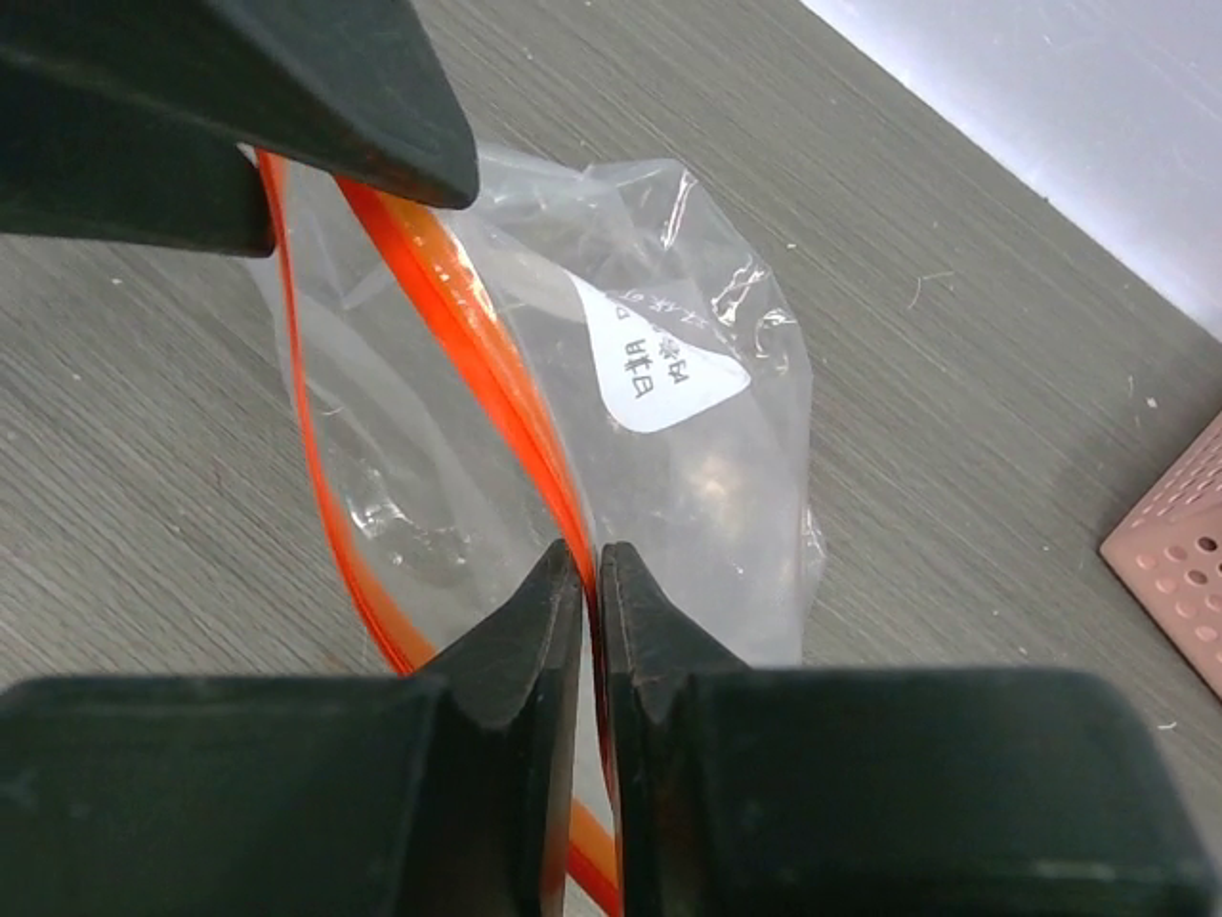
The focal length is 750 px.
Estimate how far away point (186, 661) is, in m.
0.256
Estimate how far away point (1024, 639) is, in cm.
37.0
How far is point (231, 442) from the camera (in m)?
0.291
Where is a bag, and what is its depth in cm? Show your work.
Position in the image: (566, 358)
Opposite edges: (299, 412), (809, 402)
Size in pixels = √((809 − 299)² + (412 − 402)²) = 510 px
Physical size ≈ 24.5 cm
Depth = focal length × physical size / size in pixels = 750 × 24.5 / 510 = 36.0 cm
